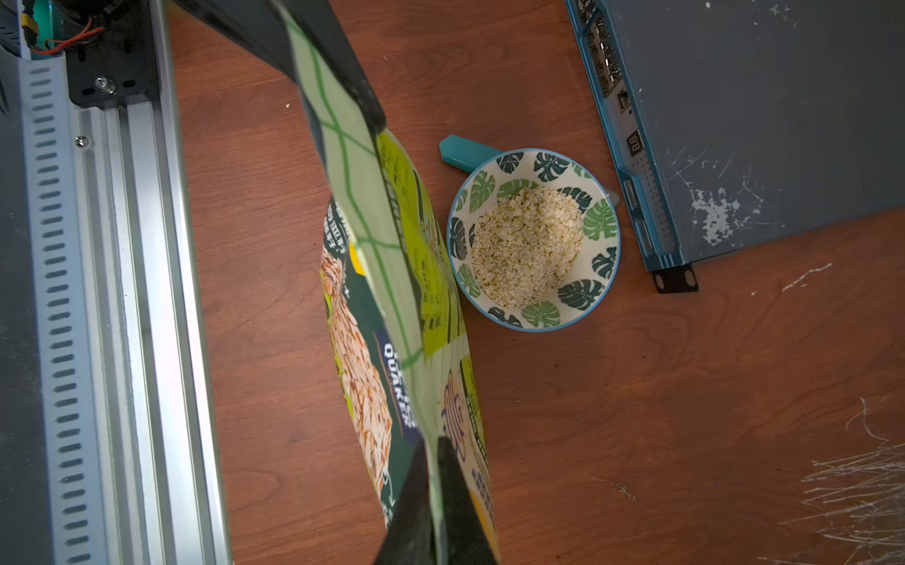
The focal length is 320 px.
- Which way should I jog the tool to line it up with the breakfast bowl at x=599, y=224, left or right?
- right
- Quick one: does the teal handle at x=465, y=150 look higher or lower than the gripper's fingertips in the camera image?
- The teal handle at x=465, y=150 is higher in the camera image.
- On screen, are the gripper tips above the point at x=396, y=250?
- No.
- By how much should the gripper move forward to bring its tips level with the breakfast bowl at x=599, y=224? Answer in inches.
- 6.8 in.
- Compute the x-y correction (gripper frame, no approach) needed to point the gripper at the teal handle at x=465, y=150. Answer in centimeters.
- In the gripper's own frame, pointing the fingers straight at the teal handle at x=465, y=150 calls for a shift of 2.2 cm right and 5.7 cm up.
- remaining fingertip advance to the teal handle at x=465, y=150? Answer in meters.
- 0.232 m in the pointing direction.
